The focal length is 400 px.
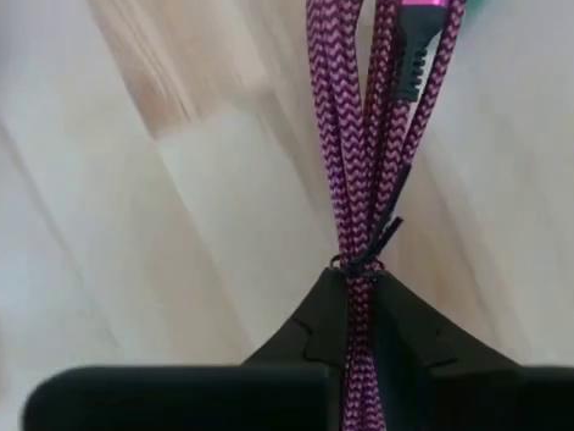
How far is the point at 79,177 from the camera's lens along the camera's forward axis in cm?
14.1

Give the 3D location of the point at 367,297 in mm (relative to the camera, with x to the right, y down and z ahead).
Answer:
(19, 19, 92)

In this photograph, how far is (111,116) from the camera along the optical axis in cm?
13.8

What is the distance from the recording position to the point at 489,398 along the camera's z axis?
4.0 cm

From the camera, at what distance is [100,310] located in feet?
0.47

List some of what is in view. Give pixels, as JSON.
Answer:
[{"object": "thin tie", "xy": [355, 265]}]

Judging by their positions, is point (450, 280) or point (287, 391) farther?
point (450, 280)

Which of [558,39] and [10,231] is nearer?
[558,39]

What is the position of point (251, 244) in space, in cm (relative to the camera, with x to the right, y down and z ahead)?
(-1.2, 1.0, 13.6)

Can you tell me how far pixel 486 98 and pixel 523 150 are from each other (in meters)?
0.02

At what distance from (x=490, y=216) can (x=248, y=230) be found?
8.1cm

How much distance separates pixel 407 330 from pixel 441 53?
63mm

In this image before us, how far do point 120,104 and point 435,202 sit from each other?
110mm

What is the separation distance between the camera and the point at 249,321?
139 millimetres

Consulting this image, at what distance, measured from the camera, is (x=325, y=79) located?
91mm

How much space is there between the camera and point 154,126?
5.37 inches

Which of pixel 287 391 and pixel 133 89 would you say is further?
pixel 133 89

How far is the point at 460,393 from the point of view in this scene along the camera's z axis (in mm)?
47
